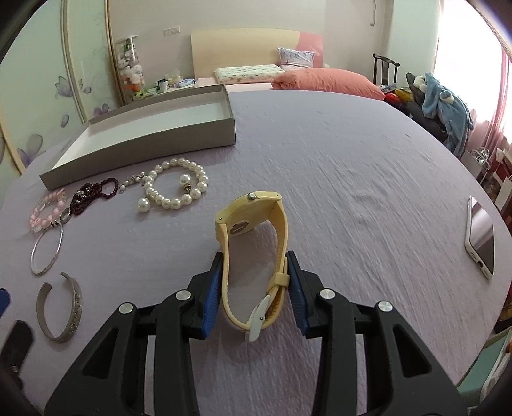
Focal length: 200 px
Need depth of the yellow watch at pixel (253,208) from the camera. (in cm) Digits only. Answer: 12.1
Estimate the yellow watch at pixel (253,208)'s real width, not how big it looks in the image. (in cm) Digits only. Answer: 3.5
